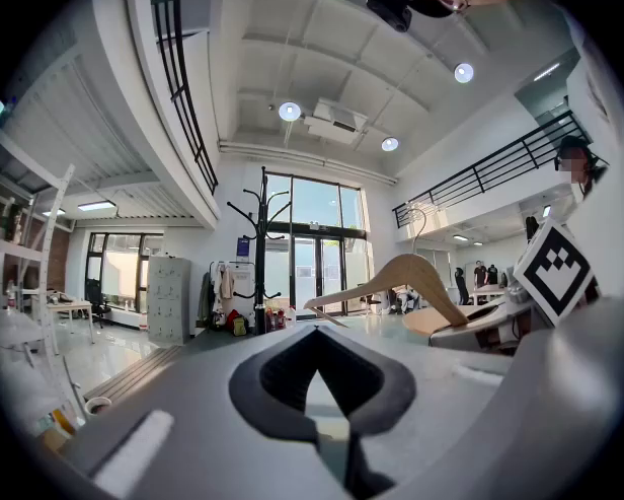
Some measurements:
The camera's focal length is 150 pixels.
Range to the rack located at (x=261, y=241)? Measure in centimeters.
The depth is 78.2 centimeters.

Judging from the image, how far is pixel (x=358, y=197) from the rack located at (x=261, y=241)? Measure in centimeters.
approx 501.2 centimeters

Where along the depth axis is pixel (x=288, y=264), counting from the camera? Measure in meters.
About 3.951 meters from the camera.

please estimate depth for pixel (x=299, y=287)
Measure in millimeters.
About 3975 millimeters from the camera.

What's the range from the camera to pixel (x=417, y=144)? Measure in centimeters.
The depth is 365.4 centimeters.

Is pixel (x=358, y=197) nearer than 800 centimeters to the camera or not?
Yes.

